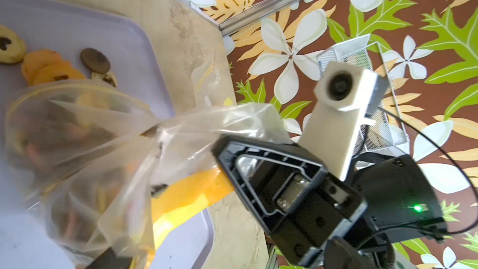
- Give the straight-line distance between the lilac tray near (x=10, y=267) and the tool tip.
- approximately 185 mm
